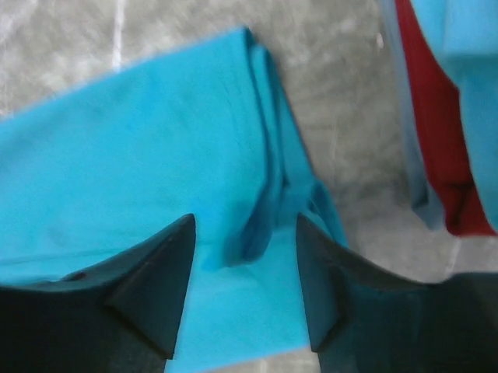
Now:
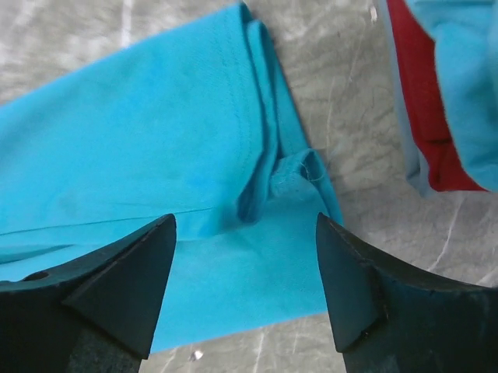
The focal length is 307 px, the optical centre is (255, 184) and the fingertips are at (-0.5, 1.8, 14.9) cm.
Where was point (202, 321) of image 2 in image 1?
[203, 352]
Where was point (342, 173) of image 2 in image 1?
[347, 202]
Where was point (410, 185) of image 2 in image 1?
[416, 215]
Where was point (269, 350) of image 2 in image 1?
out of view
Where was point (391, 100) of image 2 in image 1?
[397, 128]
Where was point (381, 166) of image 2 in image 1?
[386, 194]
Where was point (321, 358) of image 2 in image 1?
out of view
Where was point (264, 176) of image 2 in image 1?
[268, 207]
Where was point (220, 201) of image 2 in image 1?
[224, 234]
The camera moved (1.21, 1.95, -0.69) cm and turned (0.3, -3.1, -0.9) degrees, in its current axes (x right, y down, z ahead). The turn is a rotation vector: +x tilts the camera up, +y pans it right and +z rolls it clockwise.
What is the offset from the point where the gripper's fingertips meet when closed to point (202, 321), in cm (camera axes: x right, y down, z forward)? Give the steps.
Match in image 1: (203, 352)
Lens distortion: small
Corrected for the turn = (203, 352) rotated by (-0.3, 3.1, 0.9) degrees = (217, 352)
Disparity in y = 352 - 321 = 31 px
Pixels from centre = 352 - 184 = 168 px
Depth = (focal length × move down - pixels from centre × move ahead) / disparity = (307 × 1.95 - 168 × (-0.69)) / 31 = (598.65 - (-115.92)) / 31 = 714.57 / 31 = 23.1 cm
Right of the camera = (x - centre x) × depth / focal length = (202 - 255) × 23.1 / 307 = -4.0 cm
Down from the camera = (y - centre y) × depth / focal length = (321 - 184) × 23.1 / 307 = 10.3 cm
From the fingertips = (right, down, depth) - fingertips = (-4.0, 10.3, 23.1) - (-0.5, 1.8, 14.9) = (-3.5, 8.5, 8.2) cm
If I closed now, would that point be between the fingertips? no
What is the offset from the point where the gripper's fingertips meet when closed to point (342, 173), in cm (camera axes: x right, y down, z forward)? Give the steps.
Match in image 1: (347, 202)
Lens distortion: small
Corrected for the turn = (347, 202) rotated by (-0.3, 3.1, 0.9) degrees = (365, 206)
Disparity in y = 206 - 173 = 33 px
Pixels from centre = 206 - 184 = 22 px
Depth = (focal length × move down - pixels from centre × move ahead) / disparity = (307 × 1.95 - 22 × (-0.69)) / 33 = (598.65 - (-15.18)) / 33 = 613.83 / 33 = 18.6 cm
Right of the camera = (x - centre x) × depth / focal length = (342 - 255) × 18.6 / 307 = 5.3 cm
Down from the camera = (y - centre y) × depth / focal length = (173 - 184) × 18.6 / 307 = -0.7 cm
From the fingertips = (right, down, depth) - fingertips = (5.3, -0.7, 18.6) - (-0.5, 1.8, 14.9) = (5.8, -2.5, 3.7) cm
If I closed now, would that point be between the fingertips? no
